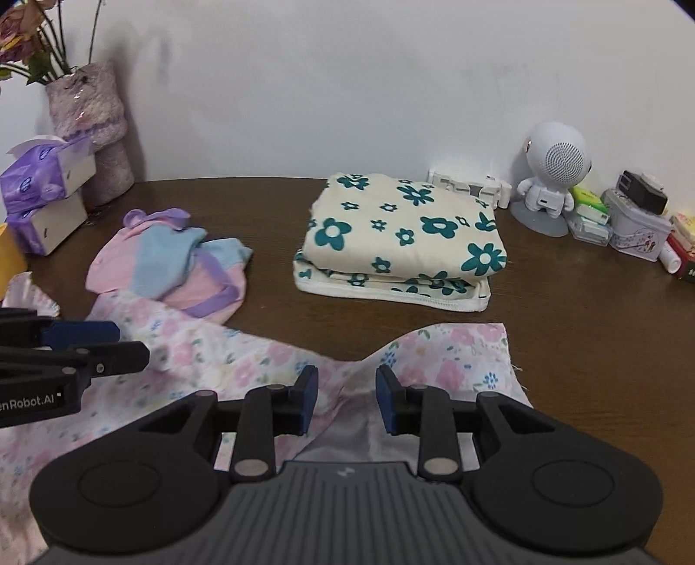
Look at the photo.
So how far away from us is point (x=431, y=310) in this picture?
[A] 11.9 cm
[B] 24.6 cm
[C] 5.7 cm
B
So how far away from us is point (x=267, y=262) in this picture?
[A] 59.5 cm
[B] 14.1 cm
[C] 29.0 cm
C
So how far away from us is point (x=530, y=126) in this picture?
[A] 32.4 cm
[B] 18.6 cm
A
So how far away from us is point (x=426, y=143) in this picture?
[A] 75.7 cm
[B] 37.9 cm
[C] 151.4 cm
B
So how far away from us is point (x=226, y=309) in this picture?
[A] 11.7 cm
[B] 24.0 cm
B
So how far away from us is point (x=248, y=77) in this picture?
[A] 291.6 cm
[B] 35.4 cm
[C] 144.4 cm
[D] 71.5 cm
B
